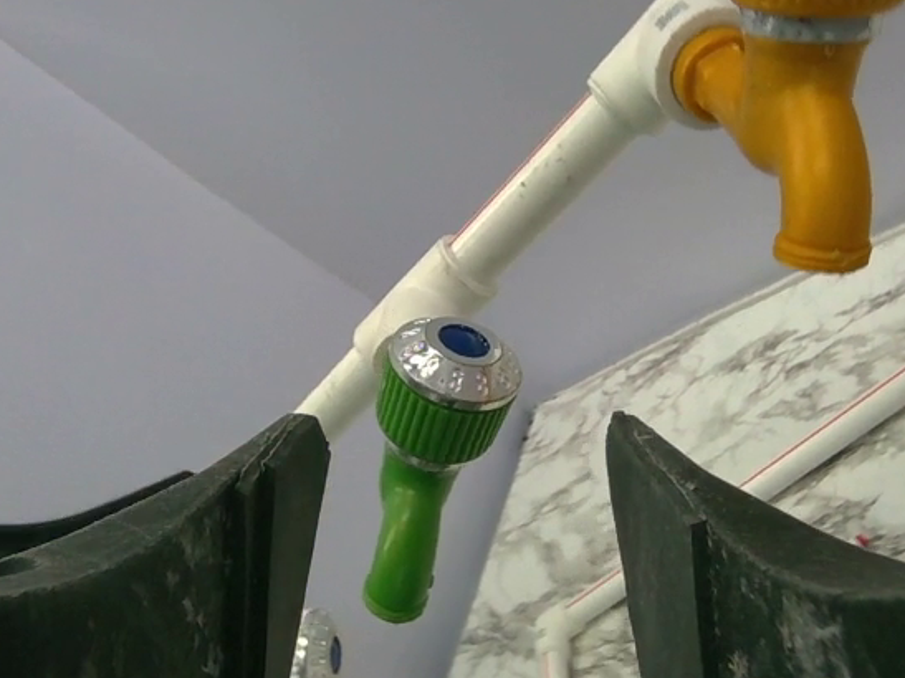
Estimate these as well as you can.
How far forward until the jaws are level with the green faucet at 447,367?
Roughly 3.5cm ahead of the tips.
